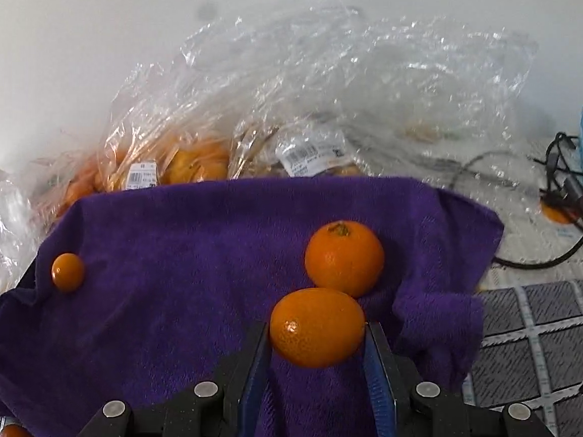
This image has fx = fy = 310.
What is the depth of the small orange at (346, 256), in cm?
16.5
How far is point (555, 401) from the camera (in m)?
0.105
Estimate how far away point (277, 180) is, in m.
0.205
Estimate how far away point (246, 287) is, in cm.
18.6
